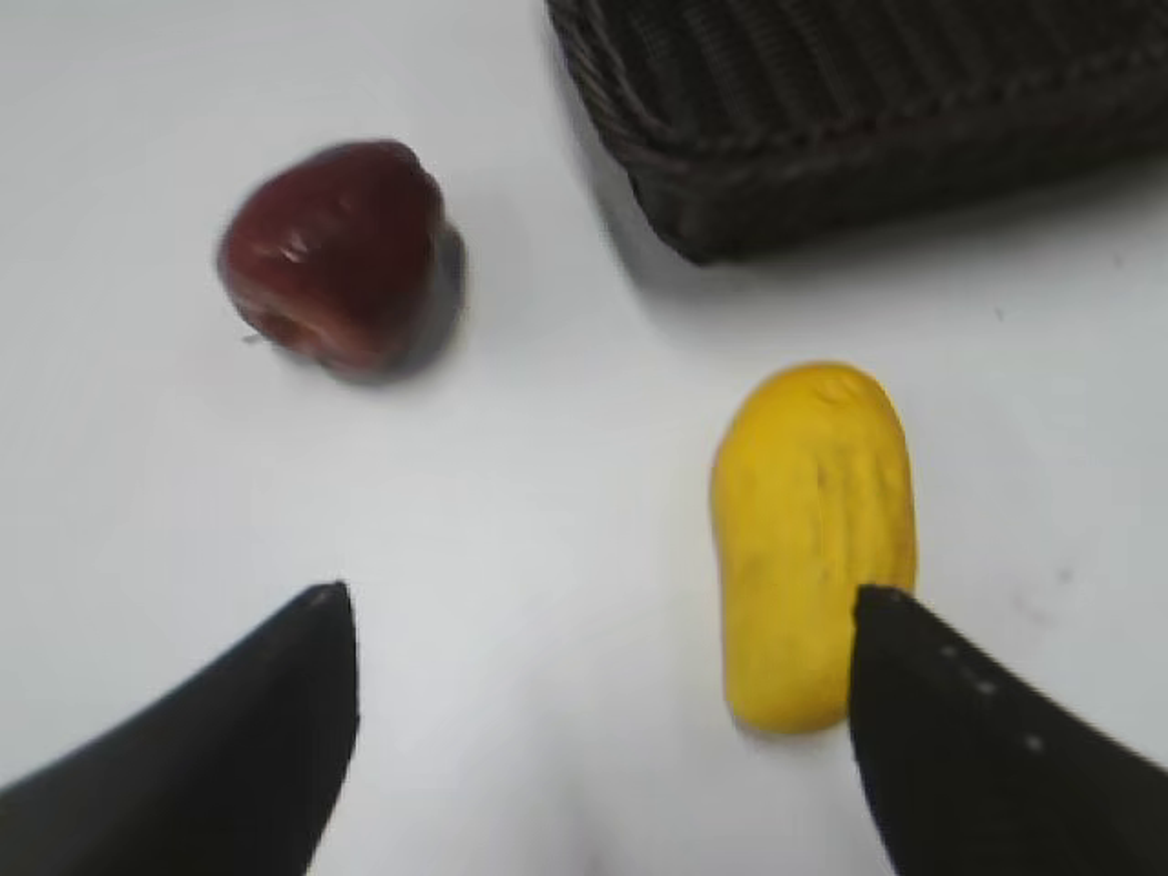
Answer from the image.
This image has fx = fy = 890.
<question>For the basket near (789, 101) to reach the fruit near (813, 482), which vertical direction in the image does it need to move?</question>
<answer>down</answer>
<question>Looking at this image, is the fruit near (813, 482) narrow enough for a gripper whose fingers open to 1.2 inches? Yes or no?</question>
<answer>no</answer>
